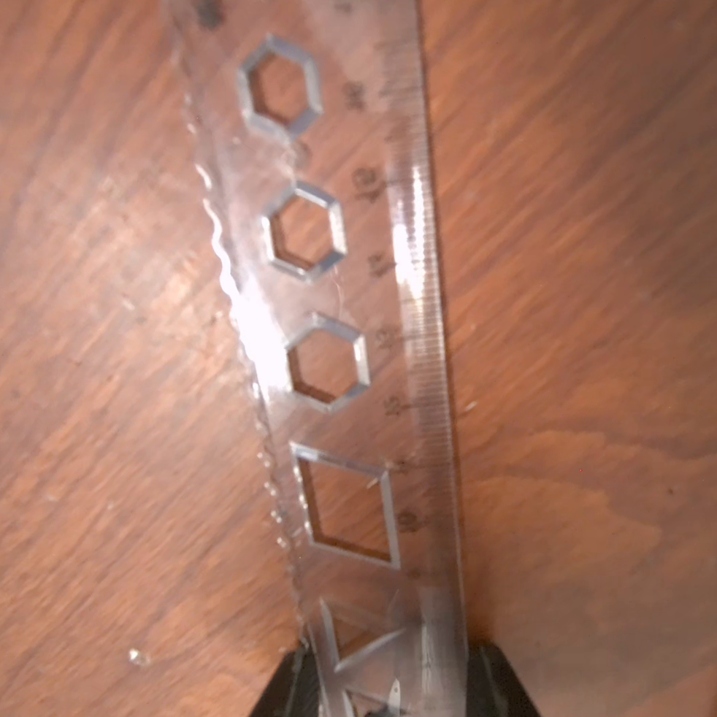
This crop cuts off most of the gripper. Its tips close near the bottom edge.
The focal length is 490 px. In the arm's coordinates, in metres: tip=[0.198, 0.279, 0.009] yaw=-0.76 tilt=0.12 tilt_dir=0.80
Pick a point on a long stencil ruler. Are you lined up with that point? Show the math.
Long stencil ruler: at (299, 46)
Going straight down, the gripper lands at: (405, 679)
Gap right in the picture ≈ -0.014 m
Gap up in the picture ≈ 0.098 m
Picture right, in the arm's axes = (cos(yaw), sin(yaw)) = (cos(-0.76), sin(-0.76)) = (0.725, -0.689)
Picture up, in the arm's axes = (-sin(yaw), cos(yaw)) = (0.689, 0.725)
Move = gap right × picture right + gap up × picture up = -0.014 × (0.725, -0.689) + 0.098 × (0.689, 0.725) = (0.057, 0.081) m
New position = tip + move = (0.198, 0.279) + (0.057, 0.081) = (0.255, 0.360) m
Distance to move = √(0.057² + 0.081²) = 0.099 m
Lined up (within 0.02 m)? 0.099 ≥ 0.02, so no
